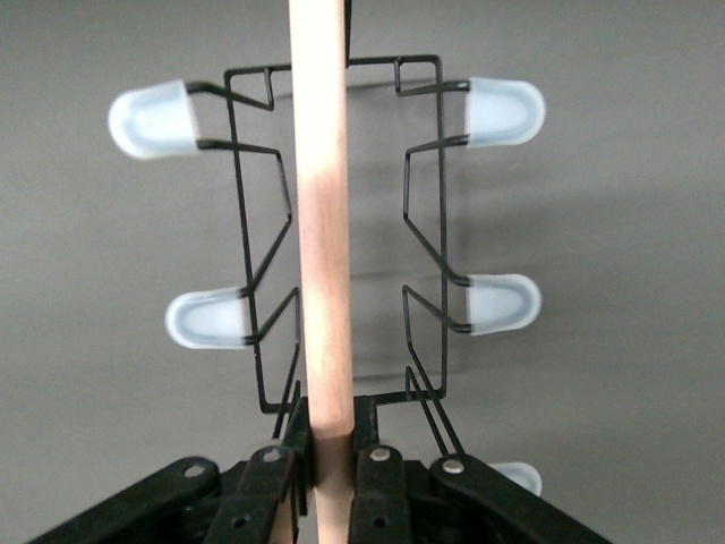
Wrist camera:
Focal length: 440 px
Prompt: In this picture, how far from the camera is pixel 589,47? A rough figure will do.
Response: I'd estimate 12 in.

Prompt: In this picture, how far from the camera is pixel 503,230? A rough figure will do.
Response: I'd estimate 13 in.

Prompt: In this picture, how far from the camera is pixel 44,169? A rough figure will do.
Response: I'd estimate 14 in.

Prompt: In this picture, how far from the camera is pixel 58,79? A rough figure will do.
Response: I'd estimate 13 in.

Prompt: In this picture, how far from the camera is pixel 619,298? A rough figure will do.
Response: I'd estimate 13 in.

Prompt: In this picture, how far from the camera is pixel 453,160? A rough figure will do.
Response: I'd estimate 13 in.

